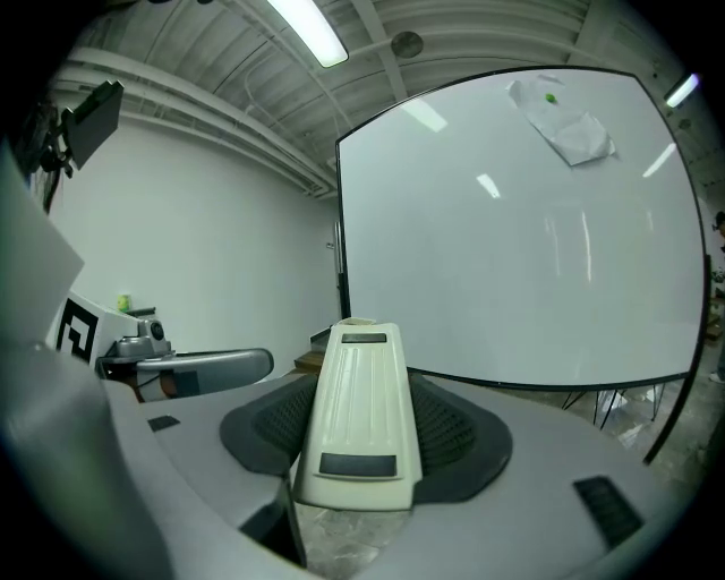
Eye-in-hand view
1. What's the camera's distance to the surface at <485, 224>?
Approx. 13.6 inches
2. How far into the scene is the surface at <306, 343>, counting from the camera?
Approx. 87.8 inches
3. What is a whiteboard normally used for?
Writing and drawing with erasable markers
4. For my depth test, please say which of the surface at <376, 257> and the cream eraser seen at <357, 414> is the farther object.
The surface at <376, 257>
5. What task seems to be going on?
The gripper seems to be holding a cream-colored tool in front of a whiteboard, perhaps to wipe it.
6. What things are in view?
A gripper, a cream-colored object, a large whiteboard with a white sheet on it, a black-and-white marker, a wall and ceiling lights are in view.
